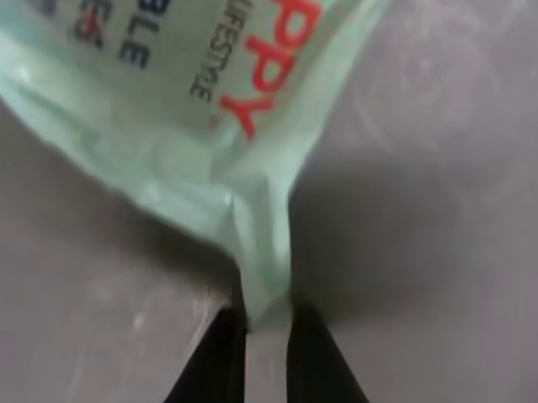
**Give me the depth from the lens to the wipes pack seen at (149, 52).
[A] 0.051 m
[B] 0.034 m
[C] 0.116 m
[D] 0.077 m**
[D]

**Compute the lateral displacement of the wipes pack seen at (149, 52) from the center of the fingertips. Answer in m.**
left: 0.016 m

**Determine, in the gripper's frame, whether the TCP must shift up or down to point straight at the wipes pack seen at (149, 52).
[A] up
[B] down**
[A]

